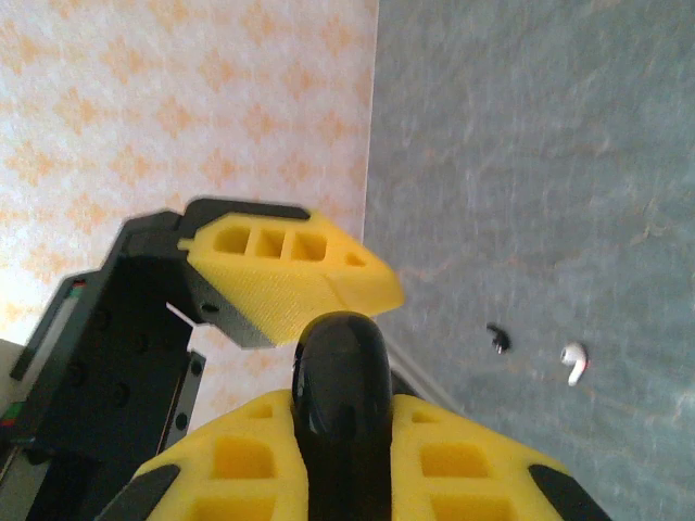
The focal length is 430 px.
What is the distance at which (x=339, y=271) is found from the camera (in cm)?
12.1

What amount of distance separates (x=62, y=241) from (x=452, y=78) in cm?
57.7

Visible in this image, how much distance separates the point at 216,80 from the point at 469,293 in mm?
481

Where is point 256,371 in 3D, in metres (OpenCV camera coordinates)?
(-0.178, 0.214, 0.791)

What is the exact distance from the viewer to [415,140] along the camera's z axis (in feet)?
1.745

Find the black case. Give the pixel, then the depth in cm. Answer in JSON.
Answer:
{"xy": [339, 392], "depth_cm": 7.6}

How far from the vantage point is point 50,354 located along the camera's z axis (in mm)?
109

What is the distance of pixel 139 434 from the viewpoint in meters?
0.124

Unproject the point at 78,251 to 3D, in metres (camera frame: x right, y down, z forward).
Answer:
(-0.404, -0.008, 0.623)

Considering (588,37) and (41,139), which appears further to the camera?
(41,139)

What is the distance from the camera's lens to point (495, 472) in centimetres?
6.2

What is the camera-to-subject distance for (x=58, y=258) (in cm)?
61.5

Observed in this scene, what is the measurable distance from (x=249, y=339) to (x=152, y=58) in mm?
590

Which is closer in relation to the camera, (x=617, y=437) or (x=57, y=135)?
(x=617, y=437)

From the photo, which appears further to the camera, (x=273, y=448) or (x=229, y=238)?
(x=229, y=238)

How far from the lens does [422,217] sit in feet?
1.733

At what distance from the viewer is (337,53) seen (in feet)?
2.255

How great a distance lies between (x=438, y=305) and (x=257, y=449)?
45.4 cm
